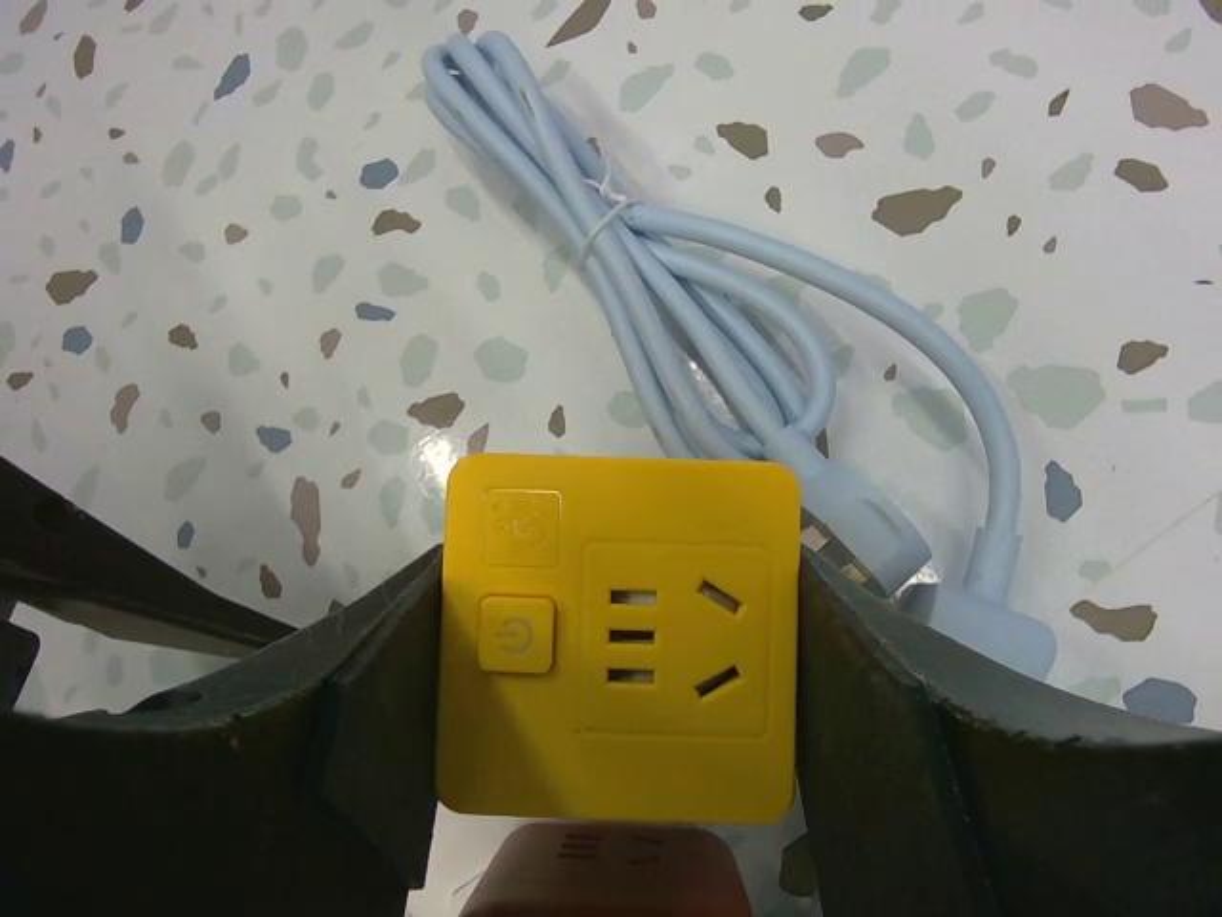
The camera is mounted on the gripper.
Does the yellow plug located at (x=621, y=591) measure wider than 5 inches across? no
